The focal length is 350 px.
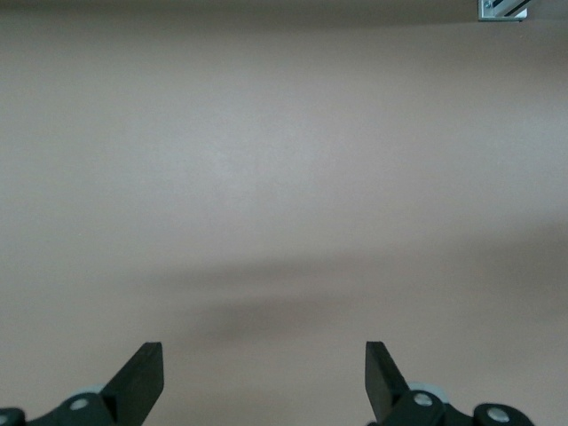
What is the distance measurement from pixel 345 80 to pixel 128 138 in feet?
1.15

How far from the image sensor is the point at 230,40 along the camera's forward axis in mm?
529

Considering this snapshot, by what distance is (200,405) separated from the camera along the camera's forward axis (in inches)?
21.80

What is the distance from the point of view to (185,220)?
21.12 inches

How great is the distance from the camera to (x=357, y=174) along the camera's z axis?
559 millimetres

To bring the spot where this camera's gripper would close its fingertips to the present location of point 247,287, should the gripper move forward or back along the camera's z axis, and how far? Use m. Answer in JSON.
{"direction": "forward", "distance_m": 0.388}

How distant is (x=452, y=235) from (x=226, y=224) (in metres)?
0.38

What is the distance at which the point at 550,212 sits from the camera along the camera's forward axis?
598 mm

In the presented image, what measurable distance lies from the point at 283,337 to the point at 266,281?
9.7 cm

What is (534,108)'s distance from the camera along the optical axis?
58.5 cm

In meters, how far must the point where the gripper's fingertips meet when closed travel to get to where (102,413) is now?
0.08

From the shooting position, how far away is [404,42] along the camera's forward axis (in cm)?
55.7

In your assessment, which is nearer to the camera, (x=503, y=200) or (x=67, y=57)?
(x=67, y=57)

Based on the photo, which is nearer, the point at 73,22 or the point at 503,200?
the point at 73,22

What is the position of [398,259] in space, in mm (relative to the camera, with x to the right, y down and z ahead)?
(186, 71, 574)

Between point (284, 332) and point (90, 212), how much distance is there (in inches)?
14.07

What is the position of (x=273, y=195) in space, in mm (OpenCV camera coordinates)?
(-21, -34, 548)

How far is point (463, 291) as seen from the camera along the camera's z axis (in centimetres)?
58.9

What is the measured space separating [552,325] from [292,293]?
0.47 metres

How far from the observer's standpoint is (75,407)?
10.1 cm

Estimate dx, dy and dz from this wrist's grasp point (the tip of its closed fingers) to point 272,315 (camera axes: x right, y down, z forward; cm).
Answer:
(-1.4, 9.8, 39.4)

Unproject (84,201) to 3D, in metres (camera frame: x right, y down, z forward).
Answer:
(-0.308, -0.023, 0.520)

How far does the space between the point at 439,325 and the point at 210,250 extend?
0.41 metres

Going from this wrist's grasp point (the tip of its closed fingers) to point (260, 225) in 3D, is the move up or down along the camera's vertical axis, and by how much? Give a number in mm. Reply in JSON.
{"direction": "up", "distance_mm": 48}
